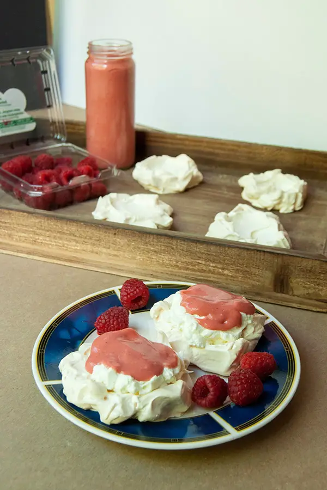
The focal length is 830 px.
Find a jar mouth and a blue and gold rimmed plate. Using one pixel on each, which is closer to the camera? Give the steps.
Jar mouth: pixel (110, 47), depth ≈ 97.1 cm
Blue and gold rimmed plate: pixel (195, 416), depth ≈ 59.8 cm
Compare the depths: 59.8 < 97.1
Closer to the camera: blue and gold rimmed plate
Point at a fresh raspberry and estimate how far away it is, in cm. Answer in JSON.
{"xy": [259, 363], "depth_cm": 62.6}
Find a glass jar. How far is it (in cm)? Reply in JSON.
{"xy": [110, 101], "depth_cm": 98.4}
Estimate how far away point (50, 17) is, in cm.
128.5
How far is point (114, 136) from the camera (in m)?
1.008
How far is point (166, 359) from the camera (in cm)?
61.6
